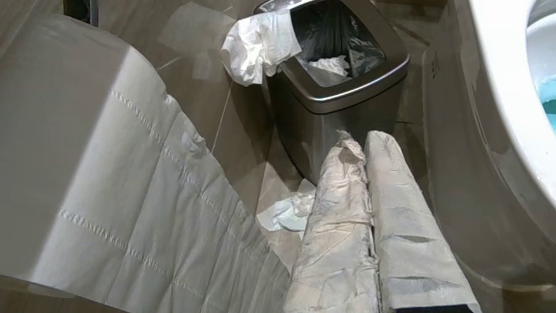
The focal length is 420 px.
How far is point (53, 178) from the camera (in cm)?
15.4
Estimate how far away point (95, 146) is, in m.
0.167
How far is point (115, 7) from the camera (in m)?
0.318
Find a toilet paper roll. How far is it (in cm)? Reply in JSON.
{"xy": [77, 201], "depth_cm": 16.0}
